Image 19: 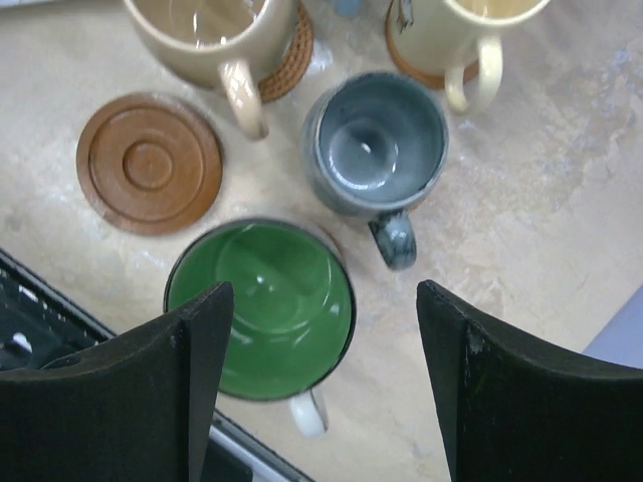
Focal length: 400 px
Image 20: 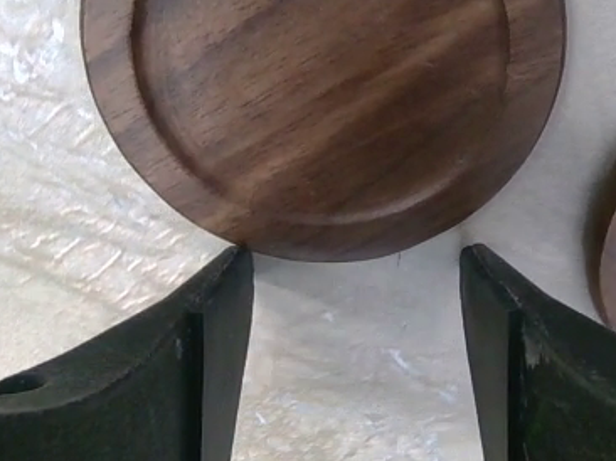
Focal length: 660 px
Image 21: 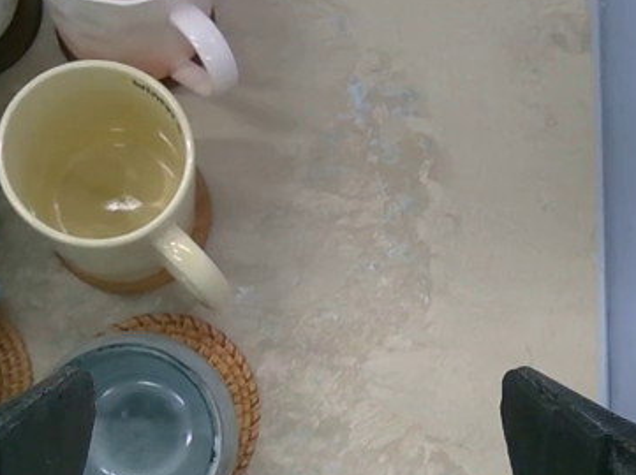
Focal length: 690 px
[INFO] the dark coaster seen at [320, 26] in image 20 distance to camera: 12.0 cm
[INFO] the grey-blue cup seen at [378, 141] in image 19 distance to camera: 30.6 cm
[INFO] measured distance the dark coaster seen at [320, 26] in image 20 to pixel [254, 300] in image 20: 6.9 cm
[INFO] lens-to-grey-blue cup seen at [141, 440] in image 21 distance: 34.8 cm
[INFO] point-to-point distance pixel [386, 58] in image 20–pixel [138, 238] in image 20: 7.0 cm
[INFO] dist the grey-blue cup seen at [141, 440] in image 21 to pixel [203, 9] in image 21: 21.9 cm
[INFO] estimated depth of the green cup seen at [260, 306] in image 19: 31.5 cm
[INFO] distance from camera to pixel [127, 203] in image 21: 37.8 cm
